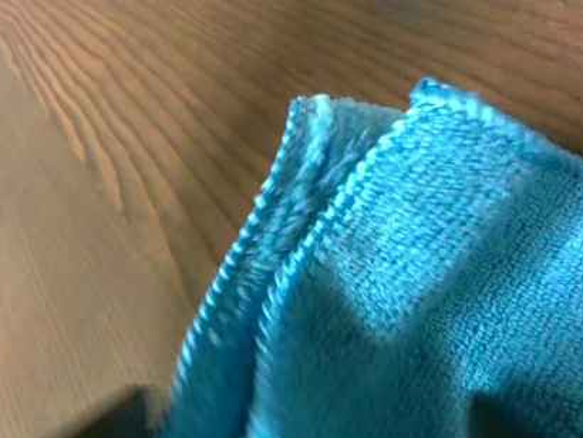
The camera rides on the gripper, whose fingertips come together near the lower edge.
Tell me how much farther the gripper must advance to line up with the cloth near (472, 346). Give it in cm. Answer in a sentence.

The approach depth from the fingertips to the cloth is about 2.2 cm.

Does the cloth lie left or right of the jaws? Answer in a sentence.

Relative to the end effector, the cloth falls on the right.

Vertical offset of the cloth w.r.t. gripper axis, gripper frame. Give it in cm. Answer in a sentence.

In the eye-in-hand camera, the up/down gap between the gripper's aim and the cloth is 0.4 cm up.

